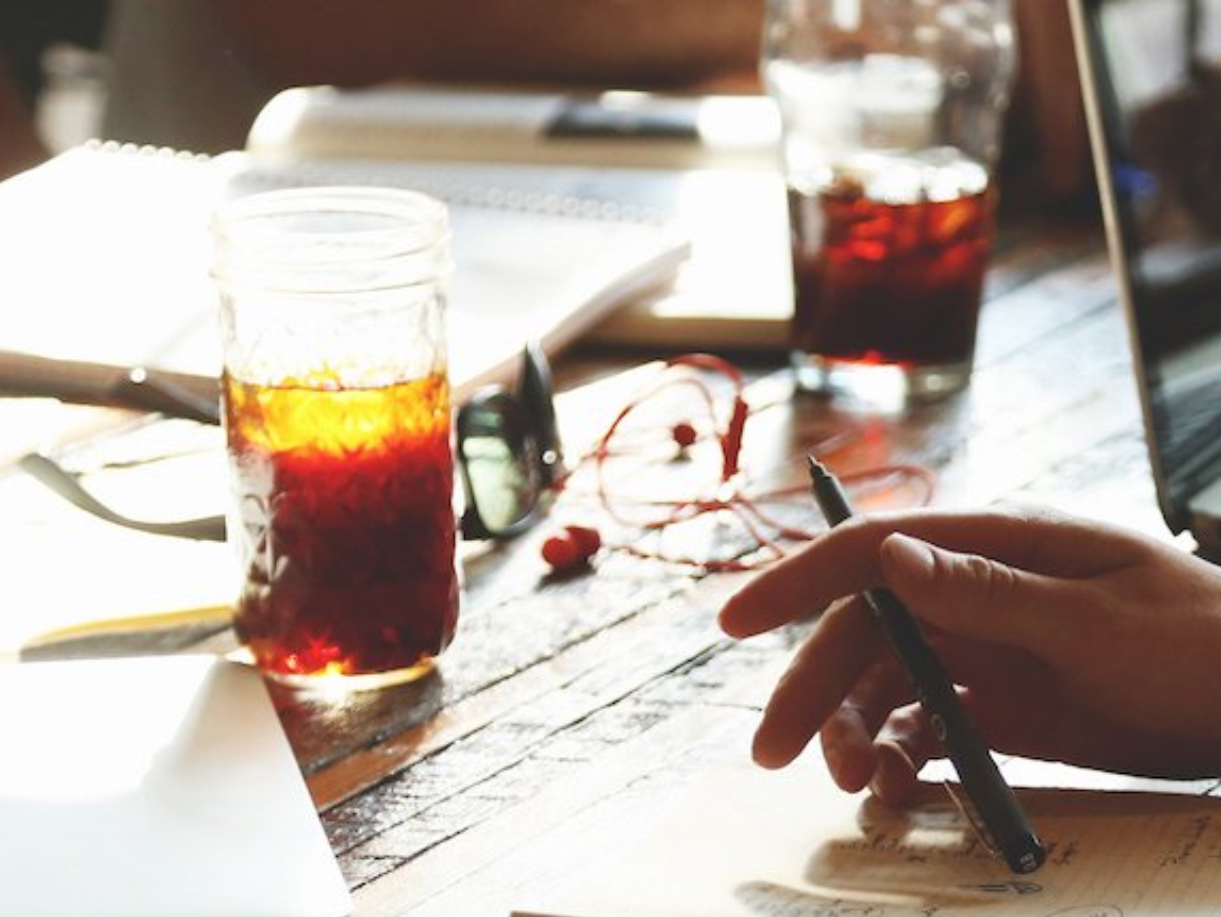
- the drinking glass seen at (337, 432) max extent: 0.121 m
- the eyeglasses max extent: 0.147 m
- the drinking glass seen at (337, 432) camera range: 1.015 m
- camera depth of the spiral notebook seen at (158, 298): 1.325 m
